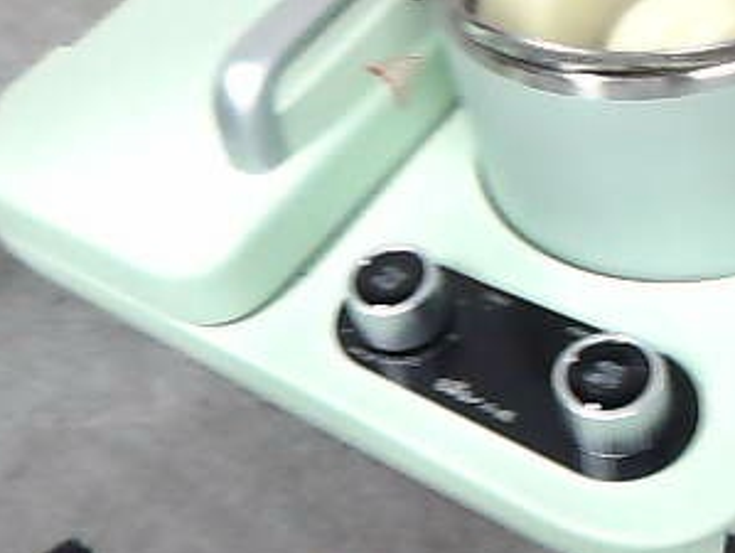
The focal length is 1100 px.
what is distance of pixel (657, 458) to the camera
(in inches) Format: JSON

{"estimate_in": 12.7}

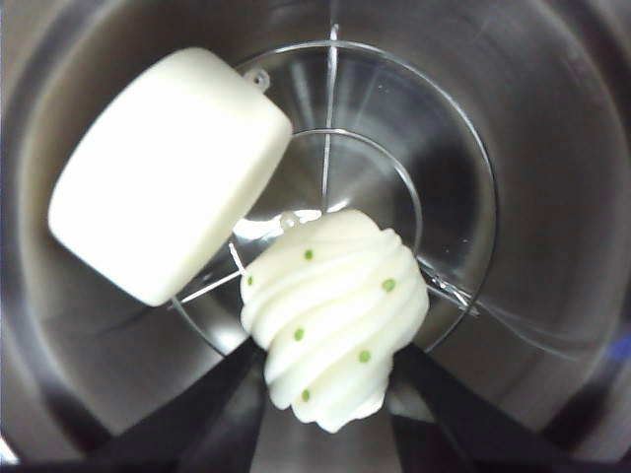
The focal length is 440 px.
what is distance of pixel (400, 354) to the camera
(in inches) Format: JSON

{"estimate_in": 4.1}

